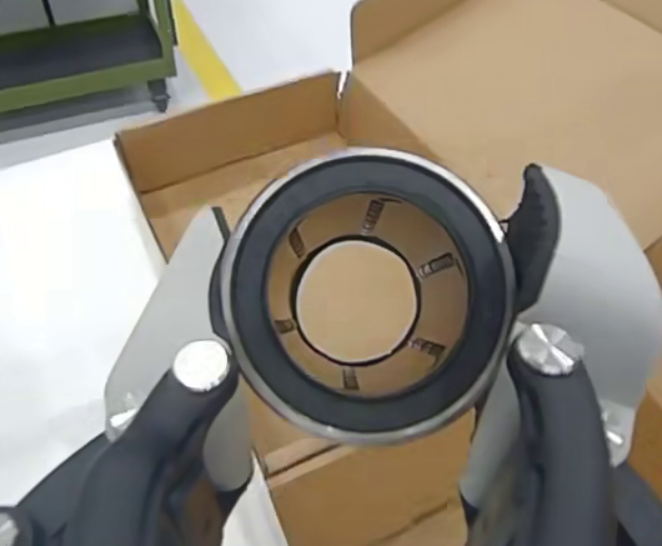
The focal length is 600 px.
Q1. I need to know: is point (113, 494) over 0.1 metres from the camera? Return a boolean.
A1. False

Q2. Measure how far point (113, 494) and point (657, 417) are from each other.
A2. 0.314 metres.

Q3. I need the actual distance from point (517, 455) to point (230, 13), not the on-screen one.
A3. 2.139 metres.

